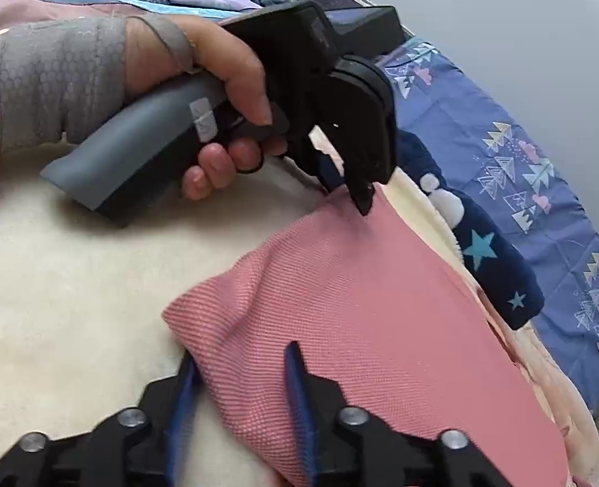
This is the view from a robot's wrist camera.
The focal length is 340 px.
From the camera, how far is the surface at [115, 389]?
1) 87 mm 2) 36 mm 3) 56 mm

1)

please estimate depth for the surface at [328, 450]
1) 107 mm 2) 162 mm 3) 71 mm

3)

If you measured from the camera, would the surface at [224, 27] or the surface at [349, 434] be closer?
1) the surface at [349, 434] 2) the surface at [224, 27]

1)

What's the distance from my viewpoint to the surface at [50, 139]?
1) 110 mm 2) 58 mm

1)

quick check: the surface at [136, 419] or the surface at [204, 101] closer to cam?
1) the surface at [204, 101] 2) the surface at [136, 419]

2)

What's the length of the vector from the surface at [349, 434] to the surface at [328, 450], in millimetres? No need to be exact.

7 mm.

